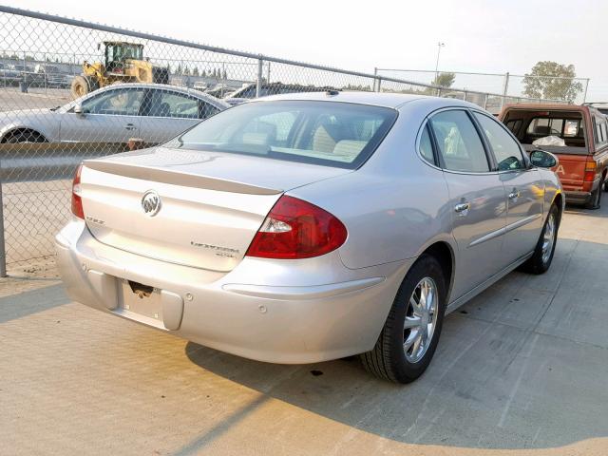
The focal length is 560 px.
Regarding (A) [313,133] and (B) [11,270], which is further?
(B) [11,270]

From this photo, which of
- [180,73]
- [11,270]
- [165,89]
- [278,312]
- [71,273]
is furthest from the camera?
[165,89]

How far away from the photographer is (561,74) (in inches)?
1891

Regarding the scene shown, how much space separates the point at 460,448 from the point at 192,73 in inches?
224

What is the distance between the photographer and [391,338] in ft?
9.68

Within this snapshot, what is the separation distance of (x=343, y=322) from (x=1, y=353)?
2.11 meters

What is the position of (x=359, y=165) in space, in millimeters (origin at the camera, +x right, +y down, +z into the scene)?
(286, -320, 2908)

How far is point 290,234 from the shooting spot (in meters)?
2.44

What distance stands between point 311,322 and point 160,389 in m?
1.08

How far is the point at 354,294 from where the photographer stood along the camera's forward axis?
2.60 meters

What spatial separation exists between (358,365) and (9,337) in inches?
86.0

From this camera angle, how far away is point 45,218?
6.41 metres

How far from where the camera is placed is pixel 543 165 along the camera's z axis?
5094mm

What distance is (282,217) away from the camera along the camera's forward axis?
2.44m

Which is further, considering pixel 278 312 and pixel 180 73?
pixel 180 73

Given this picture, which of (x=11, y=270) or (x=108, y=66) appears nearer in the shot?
(x=11, y=270)

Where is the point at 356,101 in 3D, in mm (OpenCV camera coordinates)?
(339, -816, 3633)

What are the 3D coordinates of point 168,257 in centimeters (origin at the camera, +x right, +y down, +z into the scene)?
(-64, 14, 268)

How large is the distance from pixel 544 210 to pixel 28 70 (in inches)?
186

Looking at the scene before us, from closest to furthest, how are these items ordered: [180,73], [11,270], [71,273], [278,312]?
1. [278,312]
2. [71,273]
3. [11,270]
4. [180,73]

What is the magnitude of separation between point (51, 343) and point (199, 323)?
144 cm

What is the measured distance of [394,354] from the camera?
2996mm

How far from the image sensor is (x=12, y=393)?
9.54 feet
